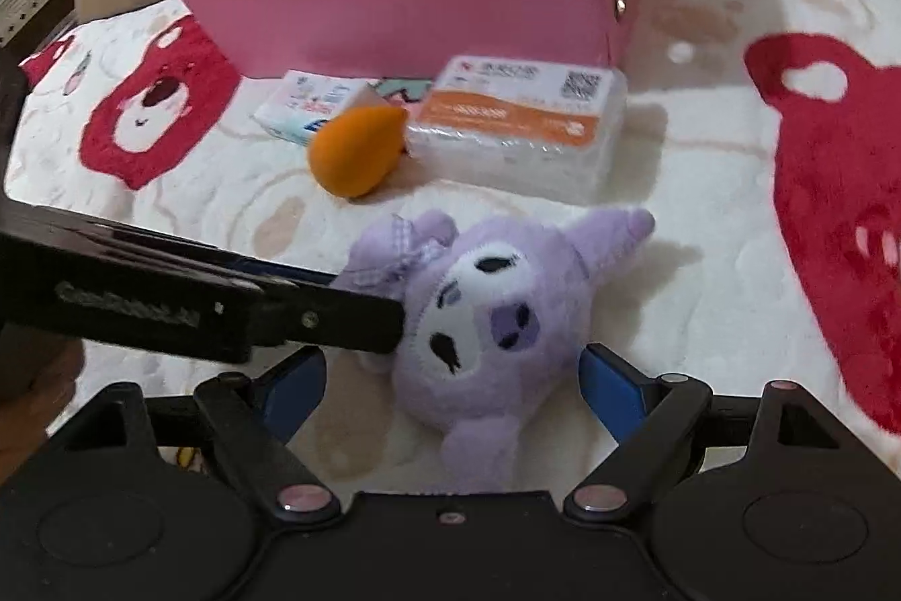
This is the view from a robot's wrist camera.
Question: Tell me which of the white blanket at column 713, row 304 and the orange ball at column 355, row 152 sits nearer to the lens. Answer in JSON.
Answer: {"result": "white blanket"}

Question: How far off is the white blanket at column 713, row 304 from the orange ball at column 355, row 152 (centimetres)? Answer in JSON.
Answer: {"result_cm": 16.3}

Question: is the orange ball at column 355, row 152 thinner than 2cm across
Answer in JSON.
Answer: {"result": false}

